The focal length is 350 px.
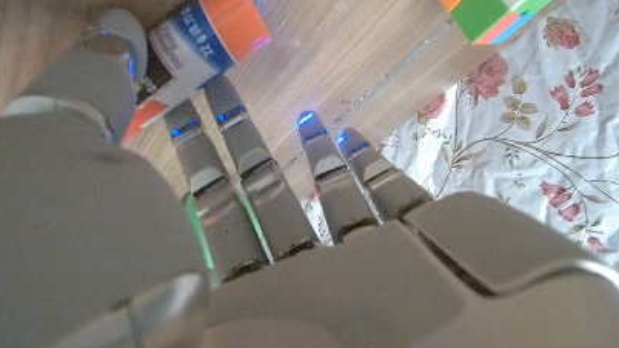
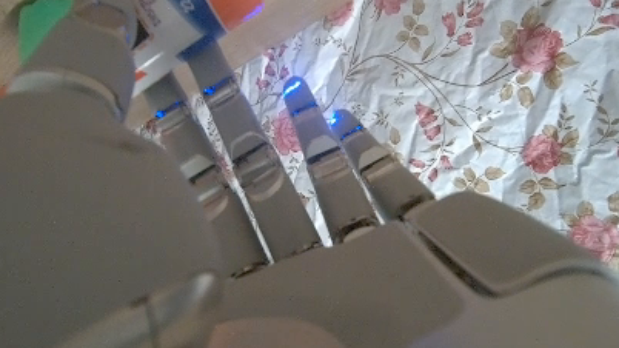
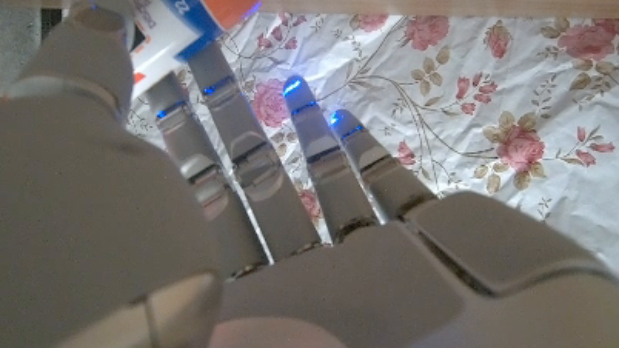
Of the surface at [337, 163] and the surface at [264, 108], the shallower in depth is the surface at [337, 163].
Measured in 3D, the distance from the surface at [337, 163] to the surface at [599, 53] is 52.8 centimeters.
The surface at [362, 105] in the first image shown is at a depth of 38.1 centimeters.
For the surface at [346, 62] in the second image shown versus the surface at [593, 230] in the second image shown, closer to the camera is the surface at [593, 230] in the second image shown.
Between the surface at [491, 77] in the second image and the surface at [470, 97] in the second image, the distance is 3.5 centimeters.
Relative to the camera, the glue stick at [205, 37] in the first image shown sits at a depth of 12.6 centimeters.
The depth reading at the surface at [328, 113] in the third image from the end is 34.3 centimeters.
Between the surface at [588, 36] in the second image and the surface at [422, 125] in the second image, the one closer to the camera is the surface at [588, 36] in the second image.
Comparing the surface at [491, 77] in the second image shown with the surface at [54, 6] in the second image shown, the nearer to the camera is the surface at [54, 6] in the second image shown.
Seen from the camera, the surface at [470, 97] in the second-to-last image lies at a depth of 49.5 centimeters.
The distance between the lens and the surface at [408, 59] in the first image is 32.9 centimeters.
